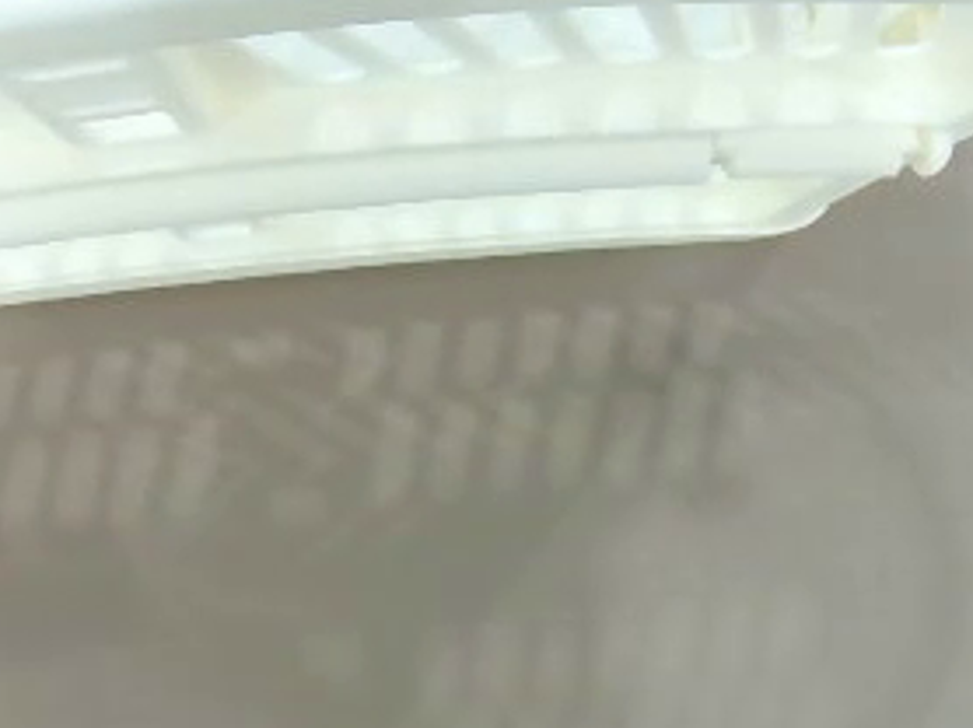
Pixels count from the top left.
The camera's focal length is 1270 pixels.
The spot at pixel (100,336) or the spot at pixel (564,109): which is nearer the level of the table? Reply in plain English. The spot at pixel (100,336) is lower.
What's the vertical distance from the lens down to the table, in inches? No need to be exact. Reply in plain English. The camera is at 10 inches.
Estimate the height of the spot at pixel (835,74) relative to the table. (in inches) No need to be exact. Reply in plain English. It's 4 inches up.
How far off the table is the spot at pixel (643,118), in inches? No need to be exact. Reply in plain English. Its height is 4 inches.
